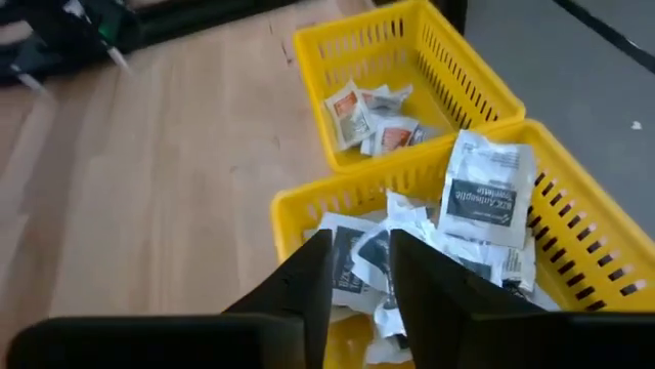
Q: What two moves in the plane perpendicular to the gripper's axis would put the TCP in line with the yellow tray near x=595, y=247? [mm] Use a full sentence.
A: To center the yellow tray near x=595, y=247 on the tool axis, the gripper moves 113 millimetres to the right and 27 millimetres down.
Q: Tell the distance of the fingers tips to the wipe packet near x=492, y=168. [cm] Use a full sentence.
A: The separation between the fingertips and the wipe packet near x=492, y=168 measures 10.6 centimetres.
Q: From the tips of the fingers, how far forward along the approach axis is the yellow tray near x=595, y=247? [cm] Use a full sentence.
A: Along the gripper's pointing direction, the yellow tray near x=595, y=247 lies ahead of the fingertips by 3.9 centimetres.
